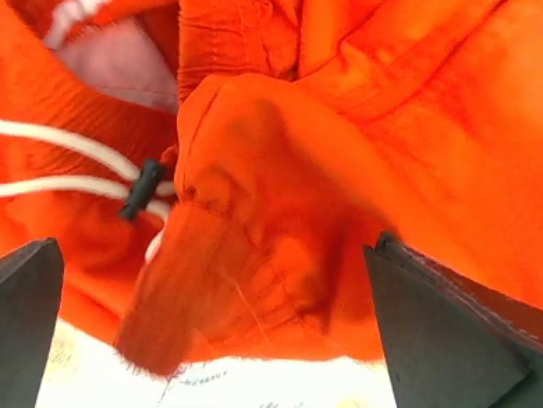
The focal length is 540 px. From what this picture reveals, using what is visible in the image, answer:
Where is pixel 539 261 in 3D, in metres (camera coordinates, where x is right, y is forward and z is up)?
(0.089, 0.191, -0.019)

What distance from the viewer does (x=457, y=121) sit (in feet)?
0.630

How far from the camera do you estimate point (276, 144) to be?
157 millimetres

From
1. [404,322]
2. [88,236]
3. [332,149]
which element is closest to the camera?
[404,322]

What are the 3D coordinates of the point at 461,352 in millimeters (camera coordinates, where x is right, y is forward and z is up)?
(32, 96, -25)

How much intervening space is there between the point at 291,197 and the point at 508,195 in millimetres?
77

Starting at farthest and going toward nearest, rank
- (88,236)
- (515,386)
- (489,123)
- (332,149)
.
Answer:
(88,236)
(489,123)
(332,149)
(515,386)

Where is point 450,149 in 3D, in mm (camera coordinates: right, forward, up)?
(61, 193, 19)

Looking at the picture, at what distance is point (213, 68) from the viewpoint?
0.622 feet

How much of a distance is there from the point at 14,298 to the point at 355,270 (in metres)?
0.102

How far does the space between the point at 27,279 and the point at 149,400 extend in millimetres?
188

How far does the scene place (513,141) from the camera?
18.4cm

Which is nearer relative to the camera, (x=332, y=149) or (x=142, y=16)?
(x=332, y=149)

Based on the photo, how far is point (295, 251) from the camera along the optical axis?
17.3 cm

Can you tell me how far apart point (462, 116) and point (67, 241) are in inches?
6.12

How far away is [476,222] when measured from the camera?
191 mm

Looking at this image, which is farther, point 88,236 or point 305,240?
point 88,236

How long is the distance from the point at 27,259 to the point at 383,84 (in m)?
0.132

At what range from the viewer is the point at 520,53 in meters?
0.173

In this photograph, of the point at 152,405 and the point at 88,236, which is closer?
the point at 88,236

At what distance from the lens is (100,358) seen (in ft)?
0.913

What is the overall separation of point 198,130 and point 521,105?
10.4cm

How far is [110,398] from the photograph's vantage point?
0.928 feet
